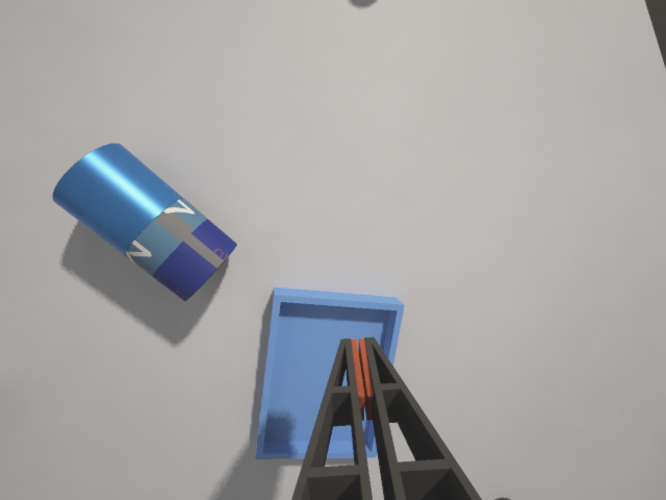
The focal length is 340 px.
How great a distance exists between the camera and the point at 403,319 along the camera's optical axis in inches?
7.42

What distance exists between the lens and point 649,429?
239 millimetres

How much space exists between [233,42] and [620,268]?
0.250 meters

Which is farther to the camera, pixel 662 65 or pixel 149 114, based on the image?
pixel 662 65

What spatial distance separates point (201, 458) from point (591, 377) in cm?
24.5

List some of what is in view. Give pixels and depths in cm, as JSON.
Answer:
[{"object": "tray", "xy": [312, 365], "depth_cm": 18.1}, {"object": "battery", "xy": [144, 219], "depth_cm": 12.6}]

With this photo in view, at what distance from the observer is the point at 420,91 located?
0.165 m

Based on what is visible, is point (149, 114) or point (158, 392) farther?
point (158, 392)

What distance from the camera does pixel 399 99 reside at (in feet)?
0.539

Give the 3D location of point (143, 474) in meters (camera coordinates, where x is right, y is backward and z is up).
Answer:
(-0.102, -0.180, -0.120)

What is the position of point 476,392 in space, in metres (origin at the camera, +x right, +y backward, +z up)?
(0.088, -0.207, -0.087)

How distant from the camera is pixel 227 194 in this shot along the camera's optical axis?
0.160 m

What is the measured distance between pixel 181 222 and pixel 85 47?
0.085 m

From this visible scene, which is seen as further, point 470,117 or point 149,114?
point 470,117

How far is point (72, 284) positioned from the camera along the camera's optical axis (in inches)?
6.14

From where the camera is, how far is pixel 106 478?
17.7cm

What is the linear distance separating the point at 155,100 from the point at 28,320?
4.59 inches

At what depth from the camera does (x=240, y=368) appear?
0.584 ft
